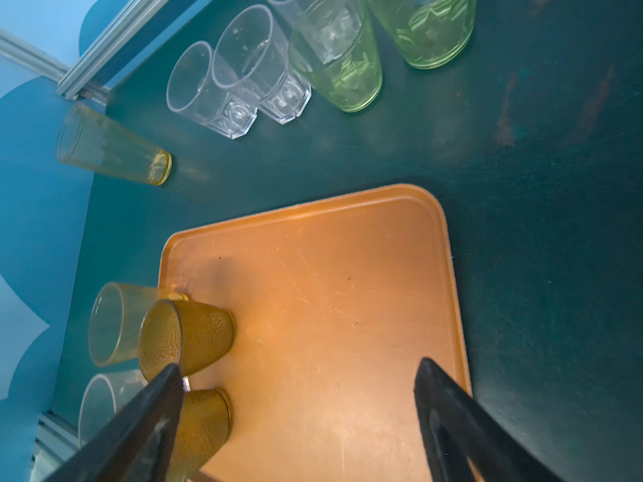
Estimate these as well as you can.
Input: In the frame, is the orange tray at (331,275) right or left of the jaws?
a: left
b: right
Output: b: right
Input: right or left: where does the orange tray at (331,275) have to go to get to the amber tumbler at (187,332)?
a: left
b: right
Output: a: left
